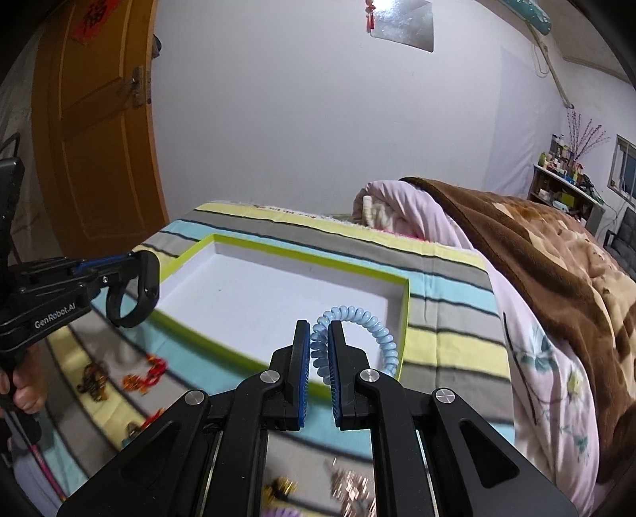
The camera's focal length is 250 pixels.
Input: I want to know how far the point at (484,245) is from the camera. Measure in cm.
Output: approx. 47.8 centimetres
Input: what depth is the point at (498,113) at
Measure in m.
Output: approx. 1.091 metres
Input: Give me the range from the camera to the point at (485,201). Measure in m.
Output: approx. 0.567 metres
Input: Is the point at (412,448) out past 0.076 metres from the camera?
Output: no
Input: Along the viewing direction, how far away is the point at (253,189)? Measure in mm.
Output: approx. 1282 millimetres
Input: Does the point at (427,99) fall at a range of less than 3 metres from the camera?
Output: yes
